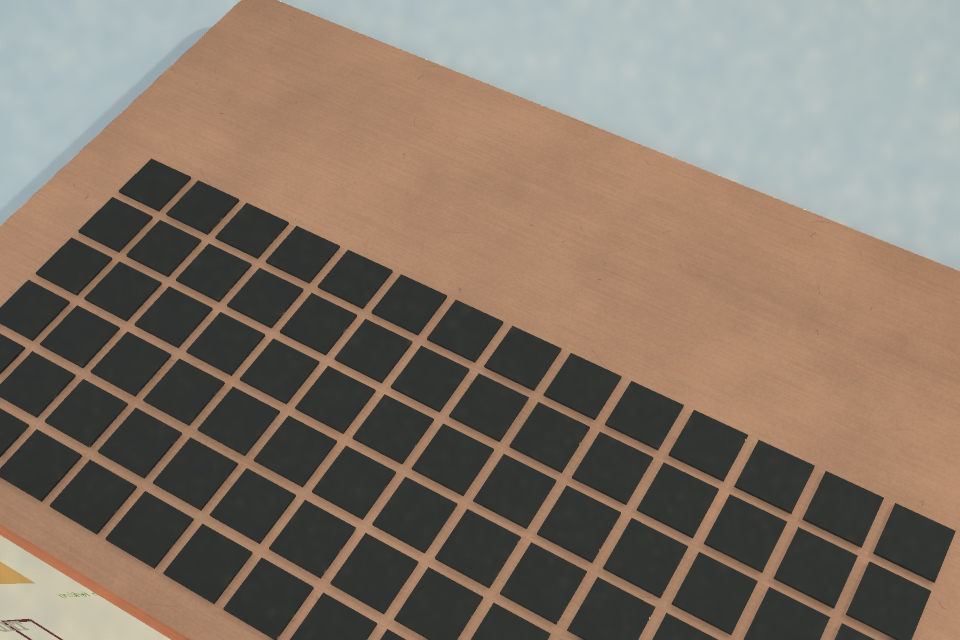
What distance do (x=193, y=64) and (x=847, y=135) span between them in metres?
0.223

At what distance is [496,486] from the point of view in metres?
0.331

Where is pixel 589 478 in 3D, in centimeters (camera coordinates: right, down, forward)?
(2.9, 4.2, 33.2)

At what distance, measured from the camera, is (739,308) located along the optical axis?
1.200ft

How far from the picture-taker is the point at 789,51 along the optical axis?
448mm

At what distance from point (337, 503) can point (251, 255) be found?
0.090 metres

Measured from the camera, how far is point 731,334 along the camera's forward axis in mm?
360

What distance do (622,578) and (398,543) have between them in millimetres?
57

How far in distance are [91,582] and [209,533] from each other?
0.031m

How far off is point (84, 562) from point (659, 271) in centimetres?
18.0

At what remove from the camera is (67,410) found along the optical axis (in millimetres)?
347

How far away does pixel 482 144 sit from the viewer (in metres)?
0.407

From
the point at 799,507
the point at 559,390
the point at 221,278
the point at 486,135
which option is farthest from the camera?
the point at 486,135

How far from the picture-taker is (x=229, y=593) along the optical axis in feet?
1.035

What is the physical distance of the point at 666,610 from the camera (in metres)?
0.311

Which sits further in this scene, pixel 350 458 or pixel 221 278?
pixel 221 278

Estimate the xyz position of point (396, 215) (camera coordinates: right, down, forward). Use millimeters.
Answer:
(-26, -32, 389)

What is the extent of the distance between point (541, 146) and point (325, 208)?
0.237 ft

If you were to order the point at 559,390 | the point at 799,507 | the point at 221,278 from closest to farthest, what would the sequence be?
the point at 799,507, the point at 559,390, the point at 221,278

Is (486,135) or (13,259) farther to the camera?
(486,135)

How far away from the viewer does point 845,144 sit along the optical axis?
1.380 ft

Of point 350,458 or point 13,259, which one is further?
point 13,259

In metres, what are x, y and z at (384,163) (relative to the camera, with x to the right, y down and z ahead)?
(-0.030, -0.050, 0.402)
